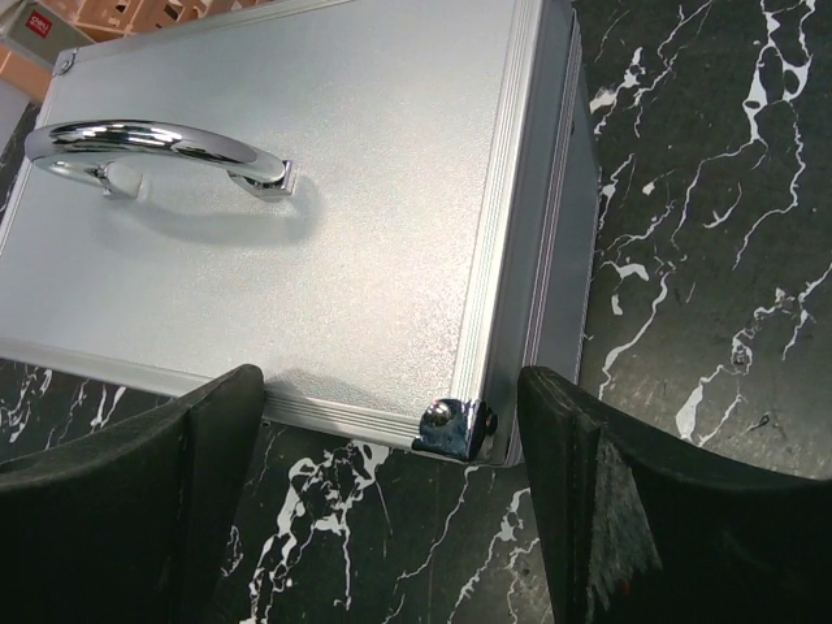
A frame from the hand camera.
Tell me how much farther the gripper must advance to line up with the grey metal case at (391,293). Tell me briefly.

14 mm ahead.

